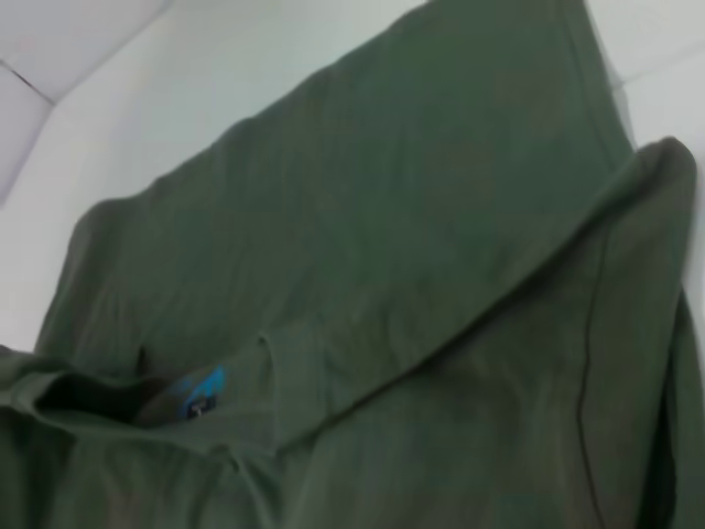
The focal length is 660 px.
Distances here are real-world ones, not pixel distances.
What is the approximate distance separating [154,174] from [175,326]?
0.24 m

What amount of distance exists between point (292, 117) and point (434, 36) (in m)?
0.13

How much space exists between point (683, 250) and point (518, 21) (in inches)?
8.08

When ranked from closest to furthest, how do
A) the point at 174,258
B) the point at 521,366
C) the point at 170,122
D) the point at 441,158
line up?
the point at 521,366
the point at 441,158
the point at 174,258
the point at 170,122

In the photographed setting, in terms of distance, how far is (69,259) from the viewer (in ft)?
2.10

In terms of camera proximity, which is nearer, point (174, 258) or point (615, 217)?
point (615, 217)

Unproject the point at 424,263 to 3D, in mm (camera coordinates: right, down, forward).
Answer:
(32, -2, 324)

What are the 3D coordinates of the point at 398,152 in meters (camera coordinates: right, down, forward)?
(0.023, -0.068, 0.394)

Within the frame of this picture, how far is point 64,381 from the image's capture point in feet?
1.29

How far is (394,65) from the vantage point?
45.4cm

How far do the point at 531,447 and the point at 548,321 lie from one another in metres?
0.05

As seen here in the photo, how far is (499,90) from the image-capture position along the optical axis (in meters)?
0.36

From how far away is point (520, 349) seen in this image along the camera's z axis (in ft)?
0.85

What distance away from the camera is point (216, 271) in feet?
1.49

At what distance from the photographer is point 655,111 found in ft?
0.94

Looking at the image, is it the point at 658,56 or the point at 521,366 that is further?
the point at 658,56

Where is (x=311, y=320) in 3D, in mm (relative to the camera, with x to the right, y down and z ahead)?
(-25, 28, 355)

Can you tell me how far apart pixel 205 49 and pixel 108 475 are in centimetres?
51.0

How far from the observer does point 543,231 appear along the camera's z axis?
0.943ft

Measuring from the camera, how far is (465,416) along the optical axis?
0.846 feet

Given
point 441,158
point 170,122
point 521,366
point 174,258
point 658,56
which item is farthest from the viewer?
point 170,122

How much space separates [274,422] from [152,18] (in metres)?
0.80
